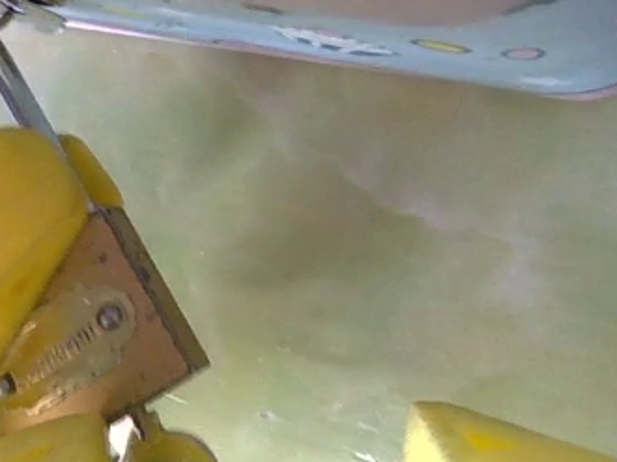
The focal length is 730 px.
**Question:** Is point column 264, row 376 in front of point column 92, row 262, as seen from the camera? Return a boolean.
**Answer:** false

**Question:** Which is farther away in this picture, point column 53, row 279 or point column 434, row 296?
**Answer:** point column 434, row 296

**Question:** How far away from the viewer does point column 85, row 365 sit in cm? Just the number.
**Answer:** 9.5

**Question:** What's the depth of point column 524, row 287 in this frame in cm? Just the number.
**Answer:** 11.4

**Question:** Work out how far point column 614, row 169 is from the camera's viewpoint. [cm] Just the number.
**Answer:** 10.7

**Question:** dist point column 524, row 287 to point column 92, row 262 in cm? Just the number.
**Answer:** 6.4

